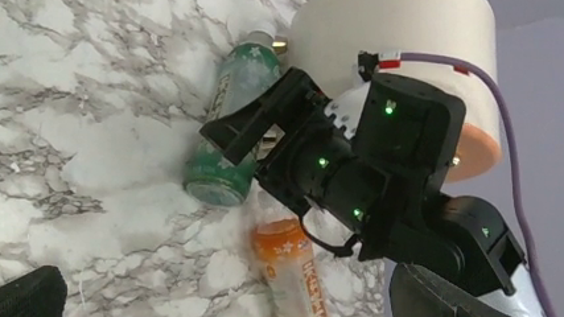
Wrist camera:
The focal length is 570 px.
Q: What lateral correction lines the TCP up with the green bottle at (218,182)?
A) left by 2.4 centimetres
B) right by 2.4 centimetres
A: A
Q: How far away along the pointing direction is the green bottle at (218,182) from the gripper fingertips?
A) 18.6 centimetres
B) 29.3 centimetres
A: B
